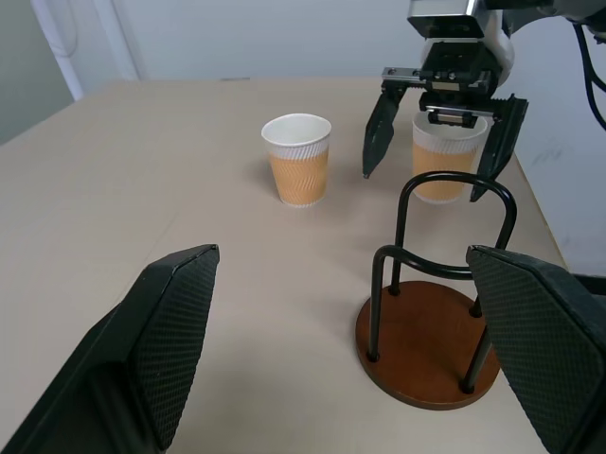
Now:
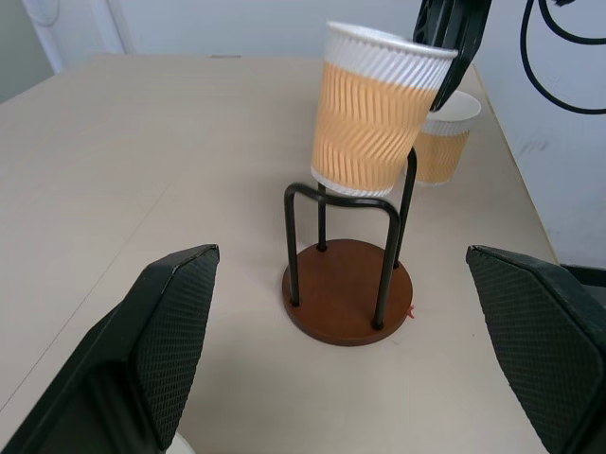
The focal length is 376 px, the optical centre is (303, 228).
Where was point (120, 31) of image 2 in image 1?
[135, 59]
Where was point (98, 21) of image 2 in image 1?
[113, 50]
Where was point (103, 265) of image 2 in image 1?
hidden
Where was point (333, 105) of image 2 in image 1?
moved
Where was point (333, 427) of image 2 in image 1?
out of view
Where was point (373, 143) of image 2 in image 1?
moved
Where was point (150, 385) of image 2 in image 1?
on the gripper
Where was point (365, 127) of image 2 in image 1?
moved
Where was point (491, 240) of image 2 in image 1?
hidden
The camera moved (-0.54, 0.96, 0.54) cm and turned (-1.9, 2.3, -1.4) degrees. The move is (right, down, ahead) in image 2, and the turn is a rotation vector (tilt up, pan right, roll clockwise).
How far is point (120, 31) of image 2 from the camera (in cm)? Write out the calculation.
Match in image 1: (135, 59)
Lens distortion: small
Without the rotation = (135, 59) rotated by (1.9, -2.3, 1.4) degrees = (118, 36)
Shift in y = 36 - 31 = 5 px, too small to triangulate
Depth ≈ 92.6 cm
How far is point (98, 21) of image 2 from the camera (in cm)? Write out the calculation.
Match in image 1: (113, 50)
Lens distortion: small
Without the rotation = (113, 50) rotated by (1.9, -2.3, 1.4) degrees = (95, 25)
Shift in y = 25 - 21 = 4 px, too small to triangulate
Depth ≈ 91.8 cm
